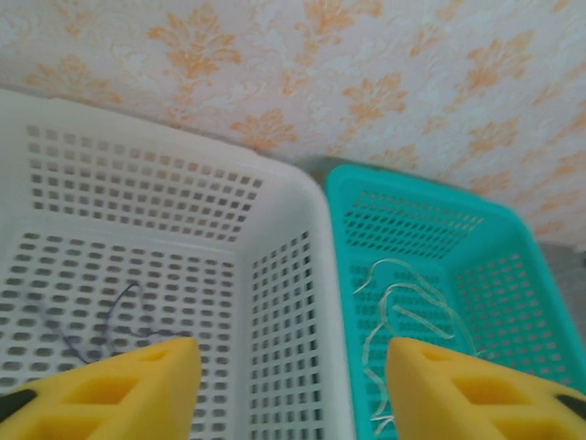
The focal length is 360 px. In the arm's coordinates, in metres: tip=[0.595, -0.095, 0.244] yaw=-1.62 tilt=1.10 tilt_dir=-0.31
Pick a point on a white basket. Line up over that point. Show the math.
White basket: at (302, 197)
Spot straight below the gripper: (160, 418)
Error right in the picture ≈ 0.067 m
Error up in the picture ≈ 0.152 m
Picture right, in the arm's axes = (cos(yaw), sin(yaw)) = (cos(-1.62), sin(-1.62)) = (-0.049, -0.999)
Picture up, in the arm's axes = (-sin(yaw), cos(yaw)) = (0.999, -0.049)
Move = error right · picture right + error up · picture up = 0.067 · (-0.049, -0.999) + 0.152 · (0.999, -0.049) = (0.149, -0.074) m
Target = tip + move = (0.595, -0.095) + (0.149, -0.074) = (0.744, -0.169) m
Distance to move = √(0.149² + (-0.074)²) = 0.166 m
Lined up before moving (within 0.02 m)? 0.166 ≥ 0.02, so no
